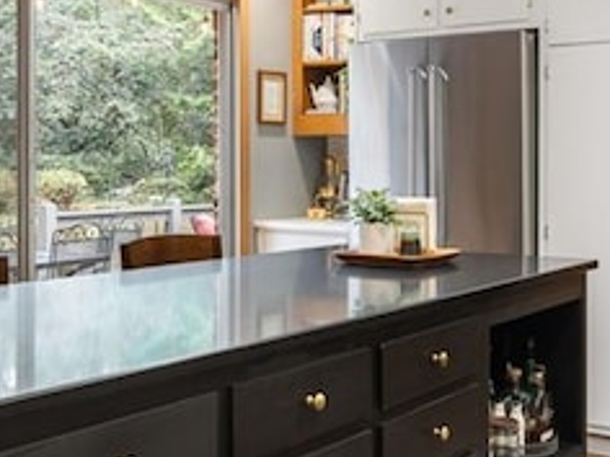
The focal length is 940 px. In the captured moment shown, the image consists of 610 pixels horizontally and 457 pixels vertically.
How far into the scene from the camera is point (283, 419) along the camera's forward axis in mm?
1625

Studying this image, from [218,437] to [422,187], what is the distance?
9.18ft

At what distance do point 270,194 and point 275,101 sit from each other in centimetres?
49

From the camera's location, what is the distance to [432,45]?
4136 mm

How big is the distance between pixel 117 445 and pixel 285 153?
148 inches

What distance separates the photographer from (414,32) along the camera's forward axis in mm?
4276

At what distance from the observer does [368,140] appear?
4402mm

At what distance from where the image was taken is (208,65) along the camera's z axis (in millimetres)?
4712

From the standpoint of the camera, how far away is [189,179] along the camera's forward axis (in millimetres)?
4656

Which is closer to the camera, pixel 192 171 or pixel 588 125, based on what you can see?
pixel 588 125

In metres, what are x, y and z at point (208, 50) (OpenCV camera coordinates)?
(-0.47, -0.89, 4.71)

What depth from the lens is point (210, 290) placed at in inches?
83.4

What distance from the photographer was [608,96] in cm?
371

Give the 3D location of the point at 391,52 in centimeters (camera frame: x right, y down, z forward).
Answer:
(40, -81, 427)

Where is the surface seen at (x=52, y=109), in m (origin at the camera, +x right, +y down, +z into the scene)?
(-1.03, -0.50, 3.98)

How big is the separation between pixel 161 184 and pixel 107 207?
35 cm

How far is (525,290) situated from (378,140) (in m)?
2.04

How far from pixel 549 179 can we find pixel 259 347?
104 inches

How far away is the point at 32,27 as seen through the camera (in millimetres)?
3854
